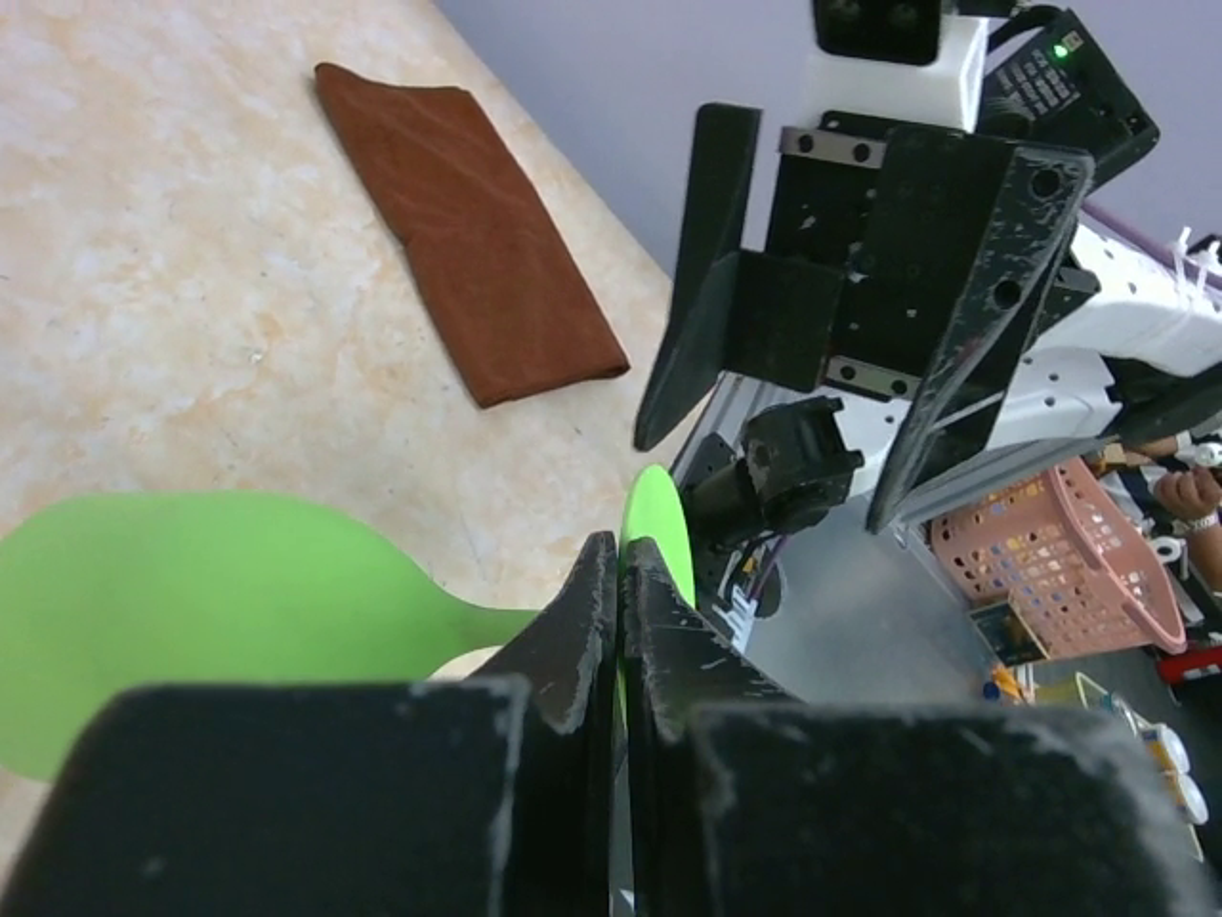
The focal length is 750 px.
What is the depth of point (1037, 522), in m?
0.838
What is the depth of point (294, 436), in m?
0.427
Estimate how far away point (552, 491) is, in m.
0.544
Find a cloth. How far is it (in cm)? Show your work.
Location: (524, 329)
Opposite edges: (392, 86), (554, 387)
Size in the image = √((554 − 392)² + (387 − 86)²) = 342 px
Real size ≈ 28.7 cm
Depth = focal length × real size ÷ size in the image = 750 × 28.7 ÷ 342 = 62.9 cm
